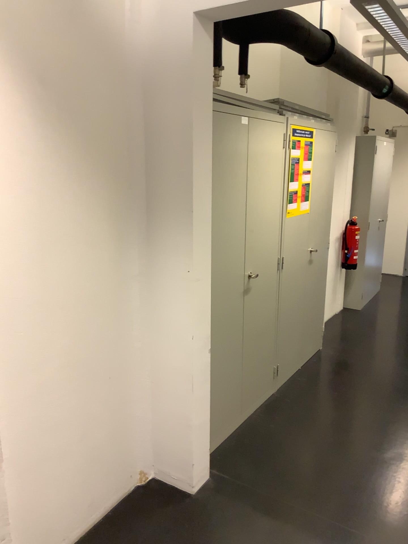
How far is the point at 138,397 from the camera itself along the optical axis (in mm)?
2285

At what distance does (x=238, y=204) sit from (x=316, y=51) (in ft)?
3.09

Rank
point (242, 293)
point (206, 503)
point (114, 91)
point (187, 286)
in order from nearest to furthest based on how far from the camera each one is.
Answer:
1. point (114, 91)
2. point (187, 286)
3. point (206, 503)
4. point (242, 293)

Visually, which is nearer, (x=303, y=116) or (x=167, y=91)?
(x=167, y=91)

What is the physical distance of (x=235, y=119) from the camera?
241cm

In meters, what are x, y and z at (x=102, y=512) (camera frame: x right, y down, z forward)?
(-0.47, 1.16, 2.12)

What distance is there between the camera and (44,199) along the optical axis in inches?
64.3

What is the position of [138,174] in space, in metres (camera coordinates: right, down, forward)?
(-0.29, -0.41, 2.01)

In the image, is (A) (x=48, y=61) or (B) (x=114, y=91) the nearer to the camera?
(A) (x=48, y=61)

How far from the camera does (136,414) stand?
2.28 meters

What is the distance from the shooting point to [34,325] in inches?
65.7

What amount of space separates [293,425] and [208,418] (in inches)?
26.5

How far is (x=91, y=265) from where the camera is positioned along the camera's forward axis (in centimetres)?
188

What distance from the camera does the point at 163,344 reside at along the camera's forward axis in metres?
2.17

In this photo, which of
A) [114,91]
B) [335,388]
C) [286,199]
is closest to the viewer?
[114,91]

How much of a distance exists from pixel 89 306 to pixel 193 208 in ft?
2.01

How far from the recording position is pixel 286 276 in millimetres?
3236

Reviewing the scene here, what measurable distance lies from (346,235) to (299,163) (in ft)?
6.53

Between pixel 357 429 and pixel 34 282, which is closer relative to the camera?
pixel 34 282

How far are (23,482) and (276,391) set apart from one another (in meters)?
1.98

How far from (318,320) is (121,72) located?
2842mm

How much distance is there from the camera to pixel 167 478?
2.31 metres

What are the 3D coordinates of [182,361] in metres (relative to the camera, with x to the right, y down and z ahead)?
(-0.10, 0.45, 2.13)
